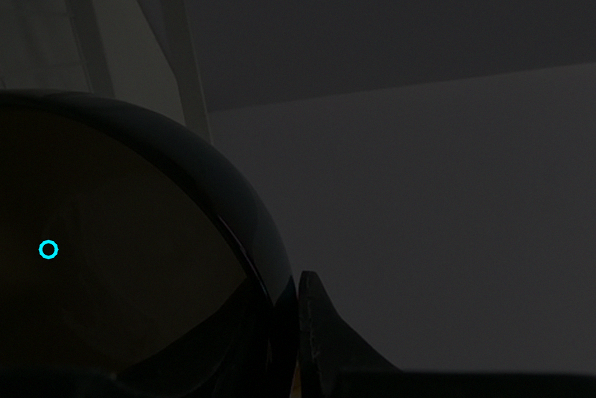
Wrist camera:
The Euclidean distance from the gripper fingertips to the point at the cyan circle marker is eight centimetres.
